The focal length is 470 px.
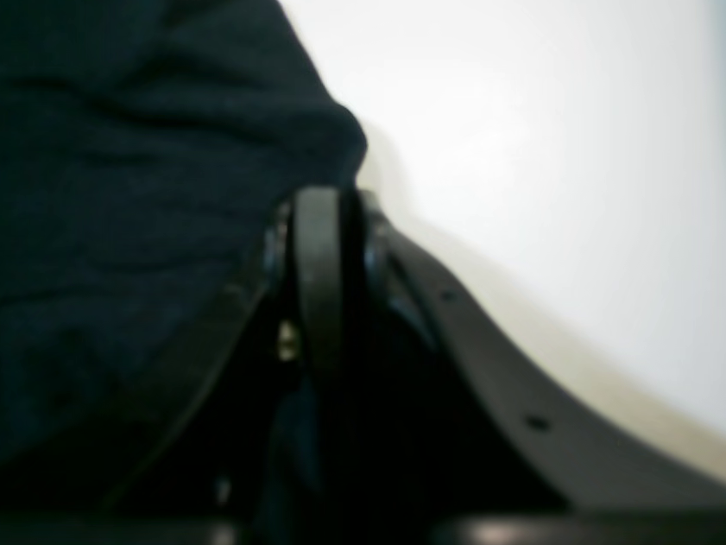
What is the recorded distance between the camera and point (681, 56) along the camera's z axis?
117 millimetres

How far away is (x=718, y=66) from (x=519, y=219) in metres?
0.07

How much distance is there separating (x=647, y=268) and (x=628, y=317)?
0.040 feet

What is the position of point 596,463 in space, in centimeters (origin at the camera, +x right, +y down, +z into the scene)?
(2.5, 2.0, 5.2)

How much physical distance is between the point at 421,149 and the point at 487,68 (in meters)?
0.03

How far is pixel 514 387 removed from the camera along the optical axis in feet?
0.21

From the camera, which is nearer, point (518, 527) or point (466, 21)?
point (518, 527)

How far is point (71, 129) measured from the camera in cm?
13.2

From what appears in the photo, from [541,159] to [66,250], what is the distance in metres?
0.13

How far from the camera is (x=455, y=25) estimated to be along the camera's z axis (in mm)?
118

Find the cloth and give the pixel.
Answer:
(6, 165)

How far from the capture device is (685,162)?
0.371ft

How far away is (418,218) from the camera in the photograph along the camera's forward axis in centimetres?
11.2

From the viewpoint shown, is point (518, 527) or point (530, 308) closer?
point (518, 527)

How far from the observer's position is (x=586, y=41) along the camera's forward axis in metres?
0.12

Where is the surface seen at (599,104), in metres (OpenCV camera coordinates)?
(0.057, -0.041, 0.115)

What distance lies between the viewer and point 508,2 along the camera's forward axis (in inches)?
4.66
